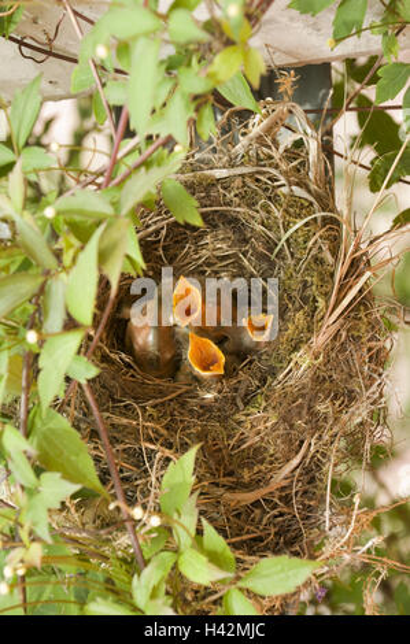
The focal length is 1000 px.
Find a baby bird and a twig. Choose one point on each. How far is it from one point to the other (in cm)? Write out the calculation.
Baby bird: at (151, 345), depth ~ 50.9 cm
Twig: at (114, 474), depth ~ 39.0 cm
Gap across the image ~ 4.8 cm
Depth gap = 50.9 - 39.0 = 11.9 cm
Total distance = sqrt(gap across the image**2 + depth gap**2) = sqrt(4.8**2 + 11.9**2) = 12.8 cm
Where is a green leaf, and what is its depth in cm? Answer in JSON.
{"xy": [84, 281], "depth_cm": 32.4}
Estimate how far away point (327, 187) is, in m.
0.478
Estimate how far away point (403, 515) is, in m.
0.589
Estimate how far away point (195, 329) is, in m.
0.515
